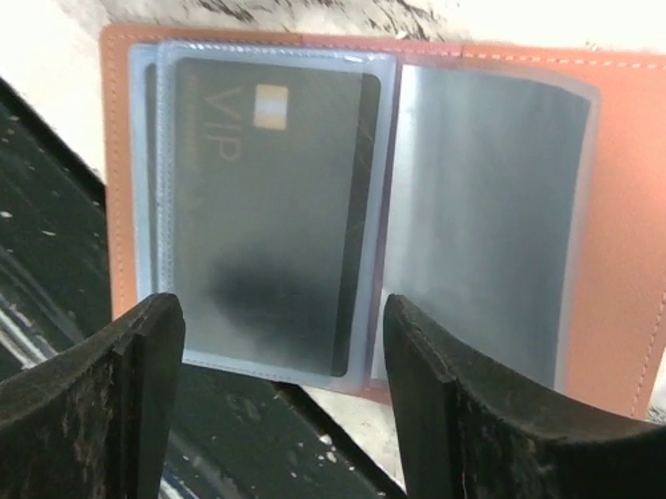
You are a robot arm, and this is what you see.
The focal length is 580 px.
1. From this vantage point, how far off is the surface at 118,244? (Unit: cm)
Approximately 18.5 centimeters.
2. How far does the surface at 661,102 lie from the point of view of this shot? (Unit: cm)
13.7 centimeters or so.
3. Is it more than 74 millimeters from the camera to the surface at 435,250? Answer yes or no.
Yes.
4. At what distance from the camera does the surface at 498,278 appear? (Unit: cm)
Roughly 15.3 centimeters.
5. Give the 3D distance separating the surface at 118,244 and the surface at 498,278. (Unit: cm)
Around 11.8 centimeters.
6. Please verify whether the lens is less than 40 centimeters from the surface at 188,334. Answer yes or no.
Yes.
